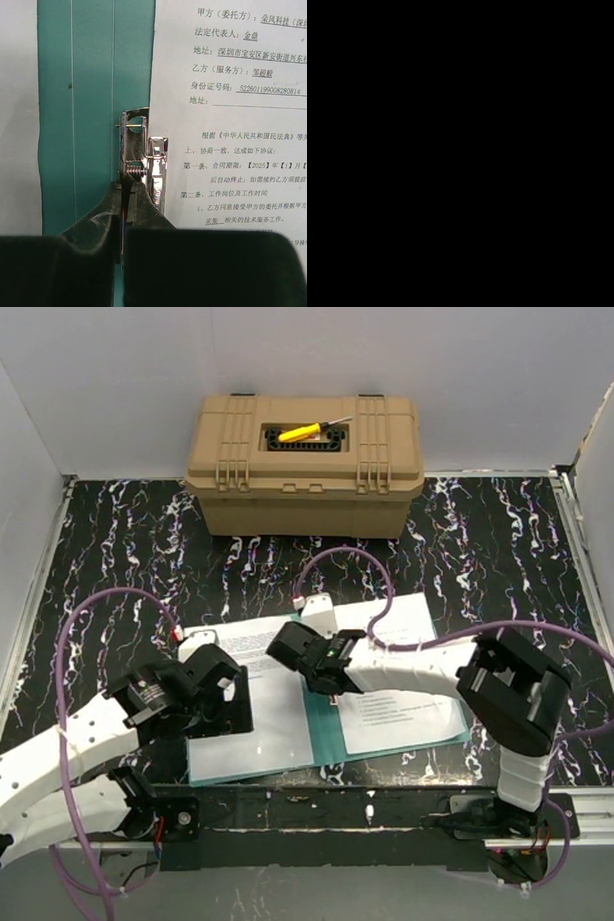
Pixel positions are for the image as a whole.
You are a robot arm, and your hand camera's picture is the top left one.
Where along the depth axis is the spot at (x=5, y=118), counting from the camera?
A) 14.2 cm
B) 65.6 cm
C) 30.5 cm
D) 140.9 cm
A) 14.2 cm
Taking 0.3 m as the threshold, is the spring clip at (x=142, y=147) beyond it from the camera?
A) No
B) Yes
A) No
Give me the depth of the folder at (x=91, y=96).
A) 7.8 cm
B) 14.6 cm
B) 14.6 cm
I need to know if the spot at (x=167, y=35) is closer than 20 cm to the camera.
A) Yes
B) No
A) Yes
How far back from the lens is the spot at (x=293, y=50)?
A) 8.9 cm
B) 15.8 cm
B) 15.8 cm
